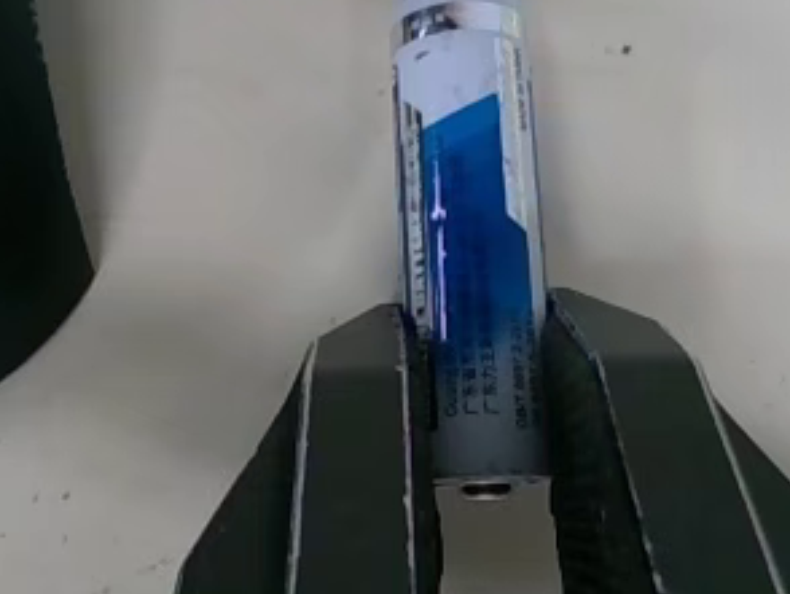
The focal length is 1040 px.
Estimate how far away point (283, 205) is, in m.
0.105
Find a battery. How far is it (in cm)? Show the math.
Location: (463, 84)
Opposite edges: (403, 238), (537, 231)
Apparent size = √((537 − 403)² + (238 − 231)²) = 134 px
True size ≈ 1.2 cm
Depth = focal length × true size / apparent size = 1040 × 1.2 / 134 = 9.3 cm
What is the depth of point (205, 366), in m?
0.101
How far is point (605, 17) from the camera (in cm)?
11.2
